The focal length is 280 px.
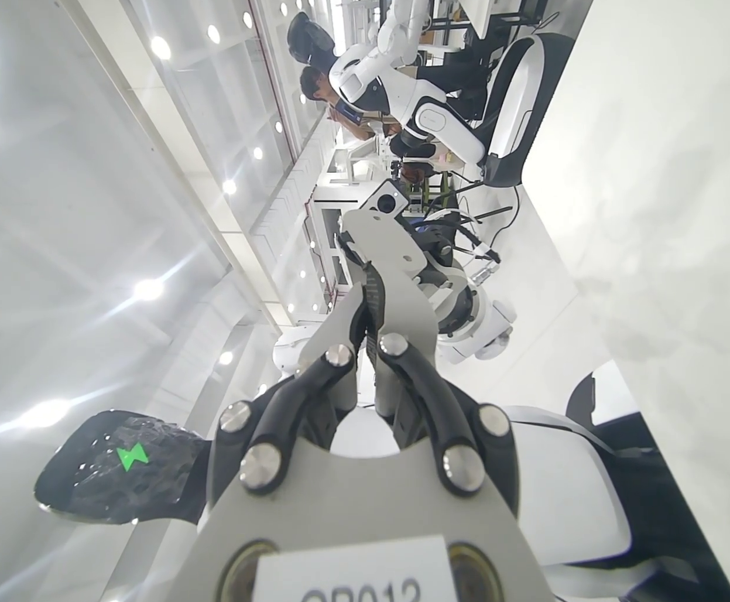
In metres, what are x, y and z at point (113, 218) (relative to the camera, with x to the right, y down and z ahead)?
(-2.717, -0.910, 2.837)

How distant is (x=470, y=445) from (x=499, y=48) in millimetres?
2741

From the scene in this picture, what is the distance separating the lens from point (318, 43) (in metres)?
1.277

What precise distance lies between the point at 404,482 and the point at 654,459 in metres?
0.797

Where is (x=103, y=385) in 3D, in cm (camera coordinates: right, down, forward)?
(-281.5, 89.4, 294.1)

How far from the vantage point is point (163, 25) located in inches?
111.15

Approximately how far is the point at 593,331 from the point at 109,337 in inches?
166.34

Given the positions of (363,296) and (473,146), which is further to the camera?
(473,146)

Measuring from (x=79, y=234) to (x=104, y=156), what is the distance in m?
0.855

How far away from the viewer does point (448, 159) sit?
2241 millimetres

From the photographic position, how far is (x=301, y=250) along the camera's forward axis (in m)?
5.772

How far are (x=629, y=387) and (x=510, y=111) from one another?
5.020ft

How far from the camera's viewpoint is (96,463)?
46.0 centimetres

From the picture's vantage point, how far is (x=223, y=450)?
67 mm

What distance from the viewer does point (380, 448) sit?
1.417 feet

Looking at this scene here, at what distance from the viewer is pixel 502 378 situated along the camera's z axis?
217.8 centimetres

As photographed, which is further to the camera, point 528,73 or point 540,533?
point 528,73

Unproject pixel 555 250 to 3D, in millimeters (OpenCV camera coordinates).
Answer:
(1075, -288, 1431)

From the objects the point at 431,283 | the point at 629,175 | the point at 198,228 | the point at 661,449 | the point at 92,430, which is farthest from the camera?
the point at 198,228

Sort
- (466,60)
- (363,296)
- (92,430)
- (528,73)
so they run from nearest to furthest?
(363,296)
(92,430)
(528,73)
(466,60)

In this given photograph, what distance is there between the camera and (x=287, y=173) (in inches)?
205.65

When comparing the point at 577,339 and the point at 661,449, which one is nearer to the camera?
the point at 661,449

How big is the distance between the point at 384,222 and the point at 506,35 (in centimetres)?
258.7
